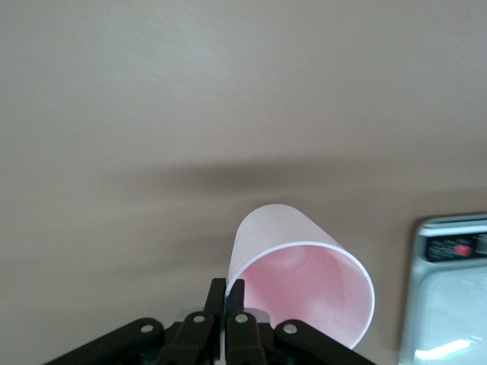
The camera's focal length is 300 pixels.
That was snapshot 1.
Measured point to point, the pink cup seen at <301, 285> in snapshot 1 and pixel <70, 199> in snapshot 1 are 216 millimetres apart.
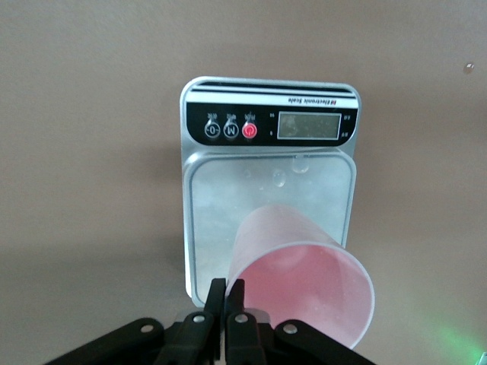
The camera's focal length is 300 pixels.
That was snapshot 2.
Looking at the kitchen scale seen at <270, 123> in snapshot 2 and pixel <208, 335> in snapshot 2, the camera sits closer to pixel <208, 335> in snapshot 2.
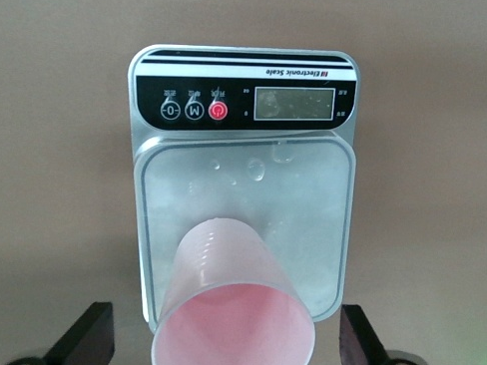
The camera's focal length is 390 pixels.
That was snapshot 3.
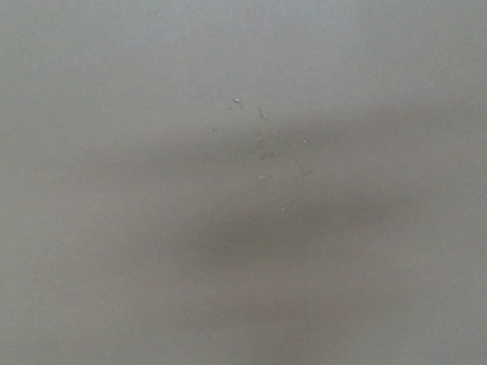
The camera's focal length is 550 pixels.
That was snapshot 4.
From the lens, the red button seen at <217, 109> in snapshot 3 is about 243 millimetres away.
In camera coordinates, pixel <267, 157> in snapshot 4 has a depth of 567 millimetres.
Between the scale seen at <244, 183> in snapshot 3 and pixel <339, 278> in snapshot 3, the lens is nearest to the scale seen at <244, 183> in snapshot 3.
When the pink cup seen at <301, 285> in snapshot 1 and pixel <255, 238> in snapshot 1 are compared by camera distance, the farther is the pink cup seen at <301, 285> in snapshot 1.
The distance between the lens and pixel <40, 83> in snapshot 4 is 559 millimetres.
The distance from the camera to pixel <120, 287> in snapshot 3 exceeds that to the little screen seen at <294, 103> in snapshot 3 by 47 millimetres.
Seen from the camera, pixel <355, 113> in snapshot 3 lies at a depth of 267 millimetres.
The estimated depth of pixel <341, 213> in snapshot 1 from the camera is 307 millimetres.
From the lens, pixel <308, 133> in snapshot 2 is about 248 millimetres away.
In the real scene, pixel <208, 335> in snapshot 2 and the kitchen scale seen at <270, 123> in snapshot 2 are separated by 170 millimetres, point to point.
